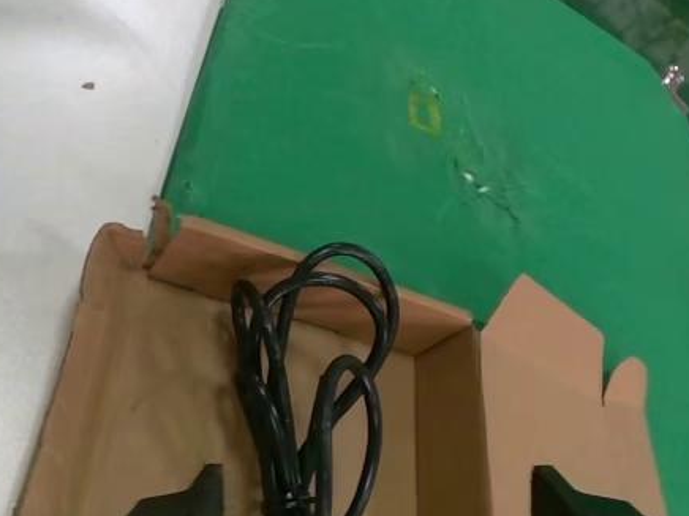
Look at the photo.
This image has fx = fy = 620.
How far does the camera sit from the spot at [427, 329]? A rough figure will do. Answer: 356 millimeters
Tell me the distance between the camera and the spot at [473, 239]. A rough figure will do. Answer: 465 millimeters
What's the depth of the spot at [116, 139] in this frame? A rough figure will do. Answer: 344 millimeters
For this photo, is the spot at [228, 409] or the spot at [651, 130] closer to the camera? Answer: the spot at [228, 409]
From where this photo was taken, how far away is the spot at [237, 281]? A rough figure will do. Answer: 302 millimeters
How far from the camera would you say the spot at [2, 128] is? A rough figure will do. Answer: 311 millimeters
